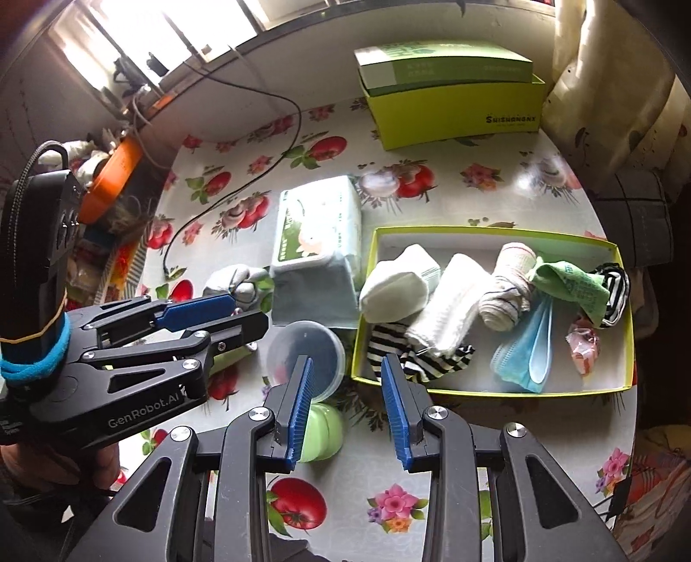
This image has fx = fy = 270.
Q1. To get rid of the rolled beige sock at (508, 292) with a single half-width crop, which side should I cut away, right or left?
A1. Right.

Q2. With the camera turning leftward, would whatever is at the centre of the current view leave the shot earlier or later than the green cloth at (570, 285)?
A2. Later.

Q3. If you walked around to the far side and faced the camera, would the white sock at (395, 288) be on your right or left relative to the rolled beige sock at (508, 292)?
A3. Right.

Q4. Should someone behind the camera, looking the same way, grab the green cloth at (570, 285) with their left or right hand to avoid reaching across their body?
A4. Right.

Q5. Compared with the white sock at (395, 288), which side edge of the frame is the blue face mask at (525, 355) closer to, left or right?
A5. Right.

